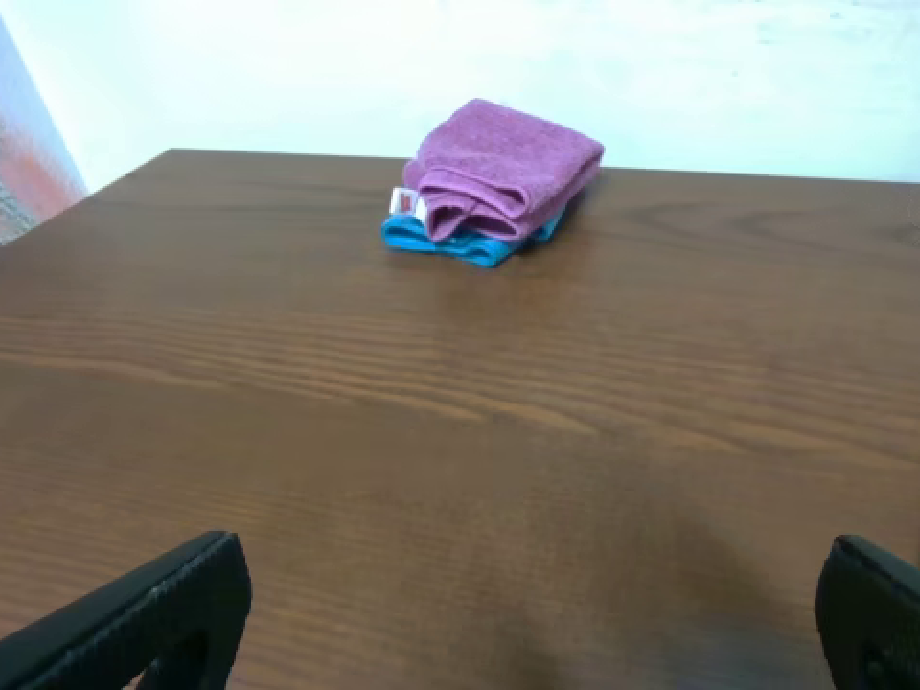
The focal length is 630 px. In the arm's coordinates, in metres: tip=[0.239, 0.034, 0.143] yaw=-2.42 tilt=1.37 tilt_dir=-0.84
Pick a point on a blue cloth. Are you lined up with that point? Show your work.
Blue cloth: pixel (474, 248)
Going straight down, the gripper lands: below the image
Gap right in the image ≈ -0.043 m
Gap up in the image ≈ 0.356 m
Image right, in the arm's axes = (cos(yaw), sin(yaw)) = (cos(-2.42), sin(-2.42)) = (-0.751, -0.661)
Image up, in the arm's axes = (-sin(yaw), cos(yaw)) = (0.661, -0.751)
Move = gap right × image right + gap up × image up = -0.043 × (-0.751, -0.661) + 0.356 × (0.661, -0.751) = (0.268, -0.239) m
Goal = tip + move = (0.239, 0.034) + (0.268, -0.239) = (0.507, -0.205) m
Distance to move = √(0.268² + (-0.239)²) = 0.359 m
Lined up (within 0.02 m)? 0.359 ≥ 0.02, so no
